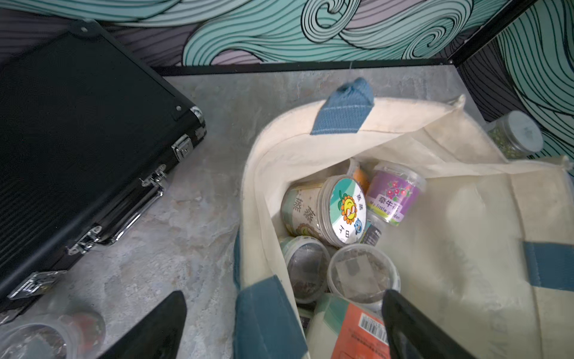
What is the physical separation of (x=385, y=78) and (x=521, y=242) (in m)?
0.403

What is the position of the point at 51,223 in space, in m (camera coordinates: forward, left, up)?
(0.199, 0.231, -0.037)

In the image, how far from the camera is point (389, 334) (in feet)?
0.291

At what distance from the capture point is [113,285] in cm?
24.4

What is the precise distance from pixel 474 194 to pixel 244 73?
385 millimetres

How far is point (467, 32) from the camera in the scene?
0.528 m

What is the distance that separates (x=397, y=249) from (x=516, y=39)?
61.6cm

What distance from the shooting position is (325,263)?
0.245 m

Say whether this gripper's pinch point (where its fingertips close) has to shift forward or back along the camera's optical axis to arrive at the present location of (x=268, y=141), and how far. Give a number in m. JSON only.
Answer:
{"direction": "forward", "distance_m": 0.044}

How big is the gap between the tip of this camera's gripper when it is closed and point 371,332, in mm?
113

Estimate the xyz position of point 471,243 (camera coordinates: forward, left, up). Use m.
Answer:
(0.223, -0.209, -0.063)

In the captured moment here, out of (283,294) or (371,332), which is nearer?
(283,294)

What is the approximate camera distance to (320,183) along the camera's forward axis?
252mm

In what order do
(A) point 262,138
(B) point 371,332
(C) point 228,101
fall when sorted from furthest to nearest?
(C) point 228,101 → (B) point 371,332 → (A) point 262,138

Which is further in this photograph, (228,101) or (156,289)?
(228,101)

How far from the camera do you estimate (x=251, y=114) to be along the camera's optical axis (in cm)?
35.9

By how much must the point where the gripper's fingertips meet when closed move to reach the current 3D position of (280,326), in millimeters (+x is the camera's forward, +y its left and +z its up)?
(3, 1, -15)

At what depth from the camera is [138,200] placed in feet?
0.833

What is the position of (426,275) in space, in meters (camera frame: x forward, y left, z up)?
(0.262, -0.187, -0.113)

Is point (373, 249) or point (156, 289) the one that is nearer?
point (373, 249)

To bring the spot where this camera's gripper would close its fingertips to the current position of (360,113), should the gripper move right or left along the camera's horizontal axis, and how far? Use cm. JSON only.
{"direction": "right", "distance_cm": 5.4}

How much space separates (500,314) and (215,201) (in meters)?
0.345

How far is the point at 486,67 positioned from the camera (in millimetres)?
553

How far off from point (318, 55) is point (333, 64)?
0.131 ft

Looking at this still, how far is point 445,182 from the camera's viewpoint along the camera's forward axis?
0.796 feet

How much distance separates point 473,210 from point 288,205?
0.211 meters

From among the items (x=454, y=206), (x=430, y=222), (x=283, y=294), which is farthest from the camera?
(x=430, y=222)
